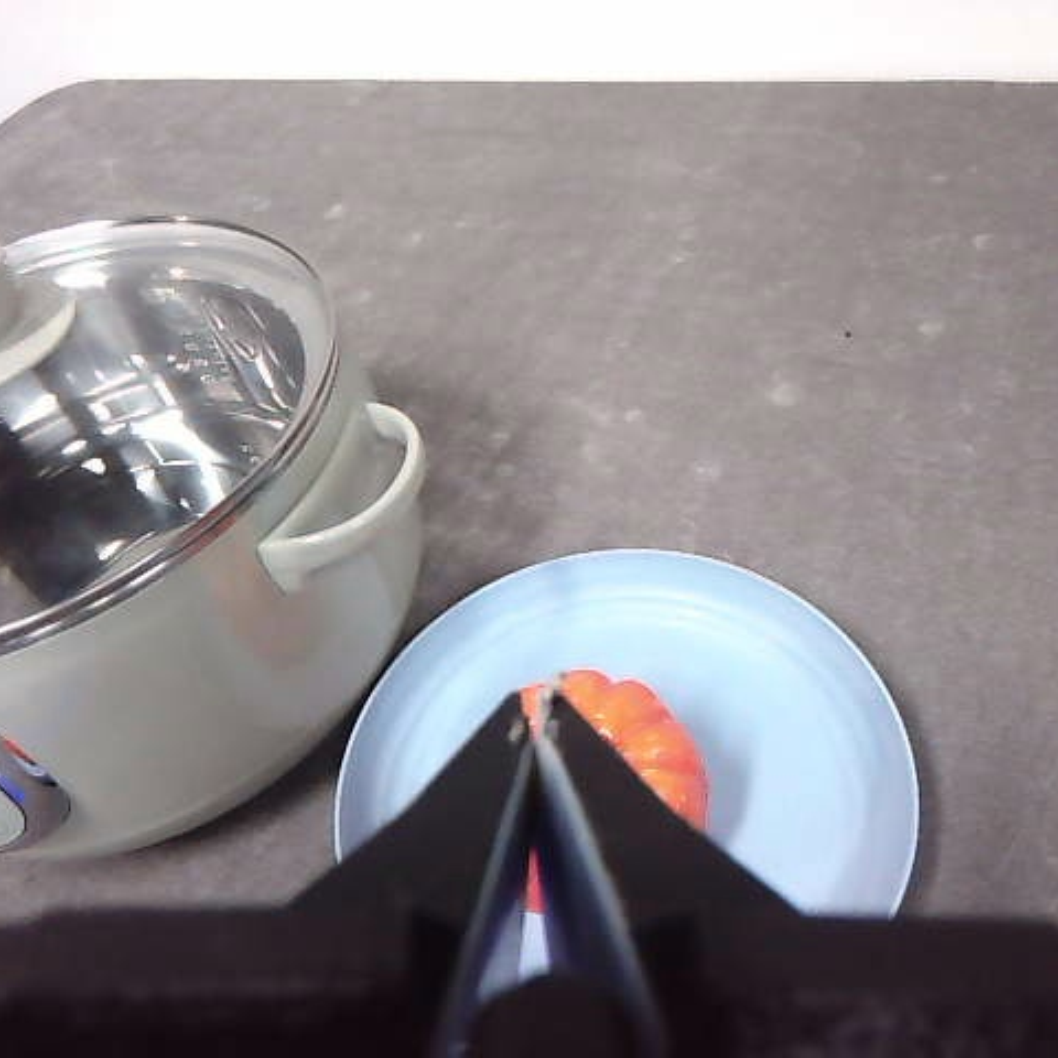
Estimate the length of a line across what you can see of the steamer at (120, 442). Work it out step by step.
True size ≈ 25.4 cm
Endpoints: (120, 221), (120, 851)
Apparent size = 851 - 221 = 630 px
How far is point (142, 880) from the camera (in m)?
0.38
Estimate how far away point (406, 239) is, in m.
0.66
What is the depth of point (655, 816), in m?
0.09
